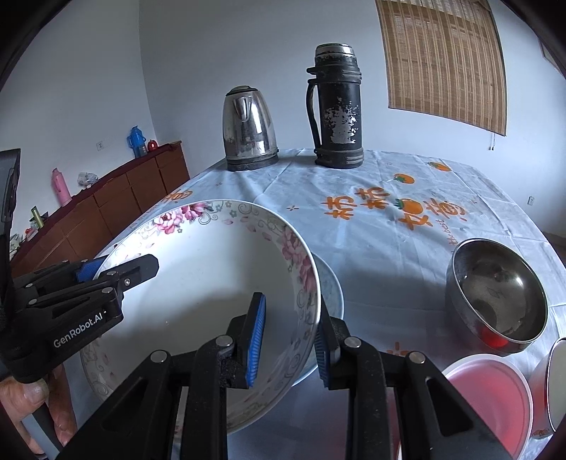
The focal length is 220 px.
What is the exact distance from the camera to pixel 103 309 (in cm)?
7.3

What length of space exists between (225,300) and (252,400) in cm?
7.7

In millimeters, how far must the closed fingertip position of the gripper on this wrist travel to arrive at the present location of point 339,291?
66

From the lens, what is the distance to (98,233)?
1340 millimetres

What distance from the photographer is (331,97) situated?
0.417m

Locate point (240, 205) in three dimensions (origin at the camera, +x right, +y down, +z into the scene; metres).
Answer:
(-0.035, -0.030, 0.167)

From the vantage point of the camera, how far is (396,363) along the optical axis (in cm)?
6.6

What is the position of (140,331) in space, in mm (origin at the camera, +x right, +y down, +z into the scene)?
(-111, 67, 130)

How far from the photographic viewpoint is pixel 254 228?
0.162 metres

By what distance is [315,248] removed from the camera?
27.5 centimetres

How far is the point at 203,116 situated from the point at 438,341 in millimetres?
2380

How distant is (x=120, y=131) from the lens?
1.658m

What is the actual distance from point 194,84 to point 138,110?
841 millimetres

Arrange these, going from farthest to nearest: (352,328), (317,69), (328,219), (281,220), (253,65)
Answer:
(253,65), (317,69), (328,219), (352,328), (281,220)

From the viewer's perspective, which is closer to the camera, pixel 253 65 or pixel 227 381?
pixel 227 381

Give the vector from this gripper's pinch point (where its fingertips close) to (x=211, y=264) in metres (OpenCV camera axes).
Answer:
(-0.059, -0.020, 0.036)

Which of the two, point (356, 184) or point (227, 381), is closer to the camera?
point (227, 381)

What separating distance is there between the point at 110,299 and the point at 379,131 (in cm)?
187.1

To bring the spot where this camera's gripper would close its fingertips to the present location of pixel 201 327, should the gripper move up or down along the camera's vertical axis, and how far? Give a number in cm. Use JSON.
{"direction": "down", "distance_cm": 2.3}

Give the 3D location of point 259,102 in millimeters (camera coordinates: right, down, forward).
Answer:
(-70, -390, 508)

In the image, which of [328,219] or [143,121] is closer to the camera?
[328,219]

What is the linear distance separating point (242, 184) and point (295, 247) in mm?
398

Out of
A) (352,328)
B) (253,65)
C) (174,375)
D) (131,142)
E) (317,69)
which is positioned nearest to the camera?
(174,375)

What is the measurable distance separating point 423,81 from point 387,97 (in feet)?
1.219

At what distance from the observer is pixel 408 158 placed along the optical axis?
573 millimetres

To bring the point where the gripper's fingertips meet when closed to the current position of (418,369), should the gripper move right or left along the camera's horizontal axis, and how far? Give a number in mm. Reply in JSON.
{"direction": "right", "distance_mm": 45}

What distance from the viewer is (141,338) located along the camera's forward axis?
0.417 ft
